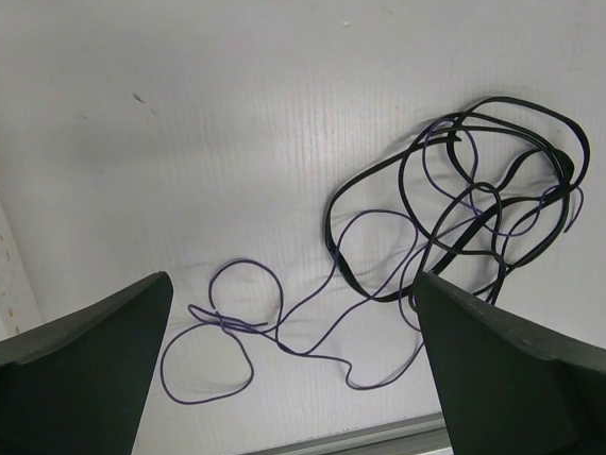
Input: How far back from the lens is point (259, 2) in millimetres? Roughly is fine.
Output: 245mm.
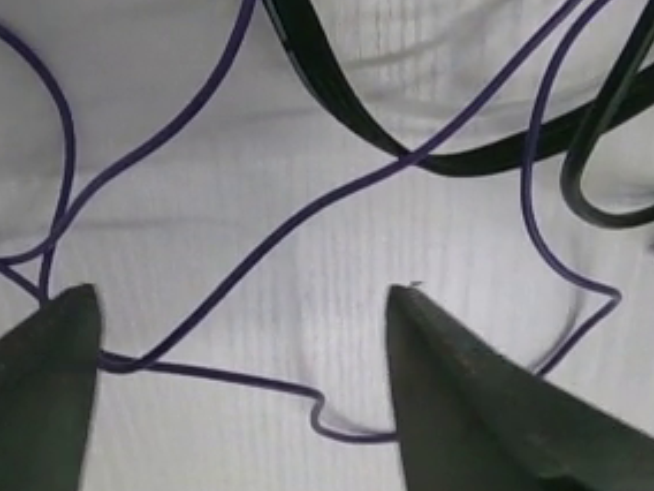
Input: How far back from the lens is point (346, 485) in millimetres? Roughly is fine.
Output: 231mm.
